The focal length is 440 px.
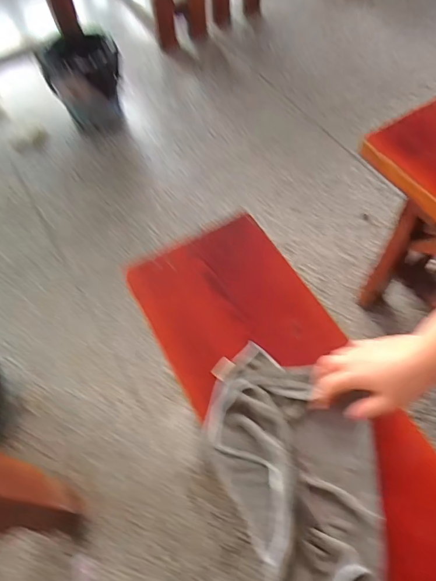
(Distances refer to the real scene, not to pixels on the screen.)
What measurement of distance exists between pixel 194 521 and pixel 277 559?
1.539 feet

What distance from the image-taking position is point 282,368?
565 millimetres

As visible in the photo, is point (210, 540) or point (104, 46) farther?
point (104, 46)

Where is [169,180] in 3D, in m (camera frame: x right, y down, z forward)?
(-0.145, -0.326, 1.304)

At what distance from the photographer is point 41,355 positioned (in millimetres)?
1060

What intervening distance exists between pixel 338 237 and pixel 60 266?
763mm

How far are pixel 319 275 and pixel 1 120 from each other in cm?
106.8

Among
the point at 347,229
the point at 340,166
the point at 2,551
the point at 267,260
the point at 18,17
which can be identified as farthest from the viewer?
the point at 18,17

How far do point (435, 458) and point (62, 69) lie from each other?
1246mm

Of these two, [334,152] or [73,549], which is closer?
[73,549]

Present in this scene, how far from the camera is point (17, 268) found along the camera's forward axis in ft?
3.86

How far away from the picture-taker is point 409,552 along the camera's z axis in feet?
1.53

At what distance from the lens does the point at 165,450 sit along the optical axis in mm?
946

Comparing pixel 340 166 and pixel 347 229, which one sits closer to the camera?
pixel 347 229

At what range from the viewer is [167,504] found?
0.90m

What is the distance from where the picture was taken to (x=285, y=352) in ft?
1.88

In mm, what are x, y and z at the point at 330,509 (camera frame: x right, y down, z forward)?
(123, 241, 482)

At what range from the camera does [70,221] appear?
124.9 centimetres

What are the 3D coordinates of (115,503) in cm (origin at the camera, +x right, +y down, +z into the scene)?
(-21.1, 43.6, 89.9)

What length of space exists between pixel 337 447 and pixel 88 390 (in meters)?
0.67

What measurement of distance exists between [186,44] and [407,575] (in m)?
1.56

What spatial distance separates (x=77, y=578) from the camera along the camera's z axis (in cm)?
83.0

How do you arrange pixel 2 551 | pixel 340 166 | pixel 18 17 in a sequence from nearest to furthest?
pixel 2 551 → pixel 340 166 → pixel 18 17
